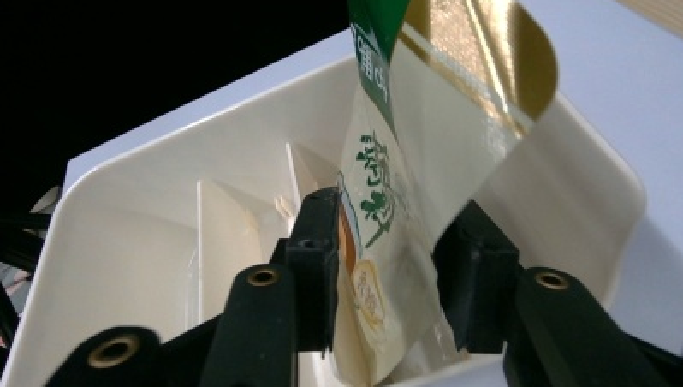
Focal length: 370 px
Depth estimate for the tray wall located at [132, 216], please. I need it in m. Digits only.

0.224

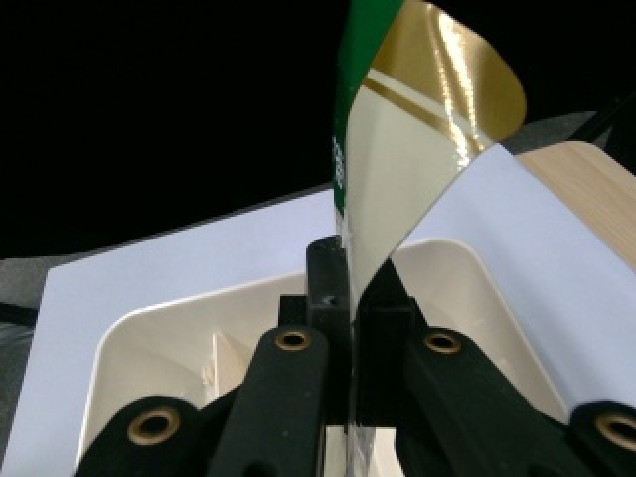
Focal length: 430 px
Depth estimate for the tray located at [167, 348], please. I need it in m. Digits only.

0.295

